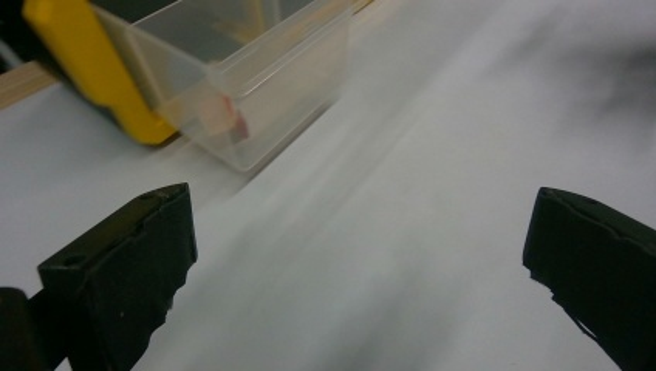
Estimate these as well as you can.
Operator: camera to the point at (104, 88) distance pls
Robot: That's 19.8 cm.
Operator: Please determine how far apart the drawer at (248, 85) and the point at (364, 262) are.
Robot: Estimated: 11.9 cm.
Operator: Estimate the distance from the camera to the point at (25, 201).
Robot: The depth is 22.7 cm.
Operator: The drawer at (248, 85) closer than the point at (625, 81)? Yes or no?
Robot: Yes.
Operator: Tell me if the point at (364, 262) is beyond 28 cm from the camera. Yes or no?
Robot: No.
Operator: What's the camera's distance to the point at (556, 141)?
Robot: The camera is 26.0 cm from the point at (556, 141).
Operator: is the point at (307, 192) closer than 10 cm to the camera
Yes or no?
Robot: No.
